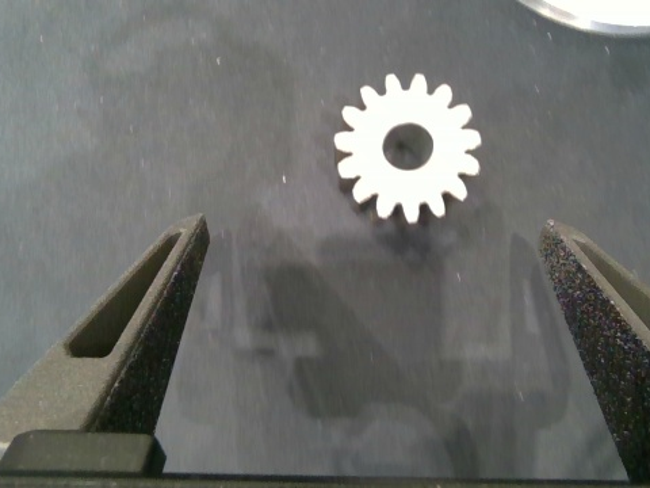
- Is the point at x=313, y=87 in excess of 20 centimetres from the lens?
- No.
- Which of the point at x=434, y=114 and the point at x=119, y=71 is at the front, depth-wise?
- Weighing the point at x=434, y=114 against the point at x=119, y=71 for camera distance, the nearer is the point at x=434, y=114.
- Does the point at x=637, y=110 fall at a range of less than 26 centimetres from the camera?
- Yes.
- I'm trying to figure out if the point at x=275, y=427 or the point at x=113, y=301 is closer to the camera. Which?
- Of the point at x=275, y=427 and the point at x=113, y=301, the shallower in depth is the point at x=113, y=301.
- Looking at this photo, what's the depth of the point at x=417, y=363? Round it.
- Looking through the camera, the point at x=417, y=363 is about 15 centimetres away.
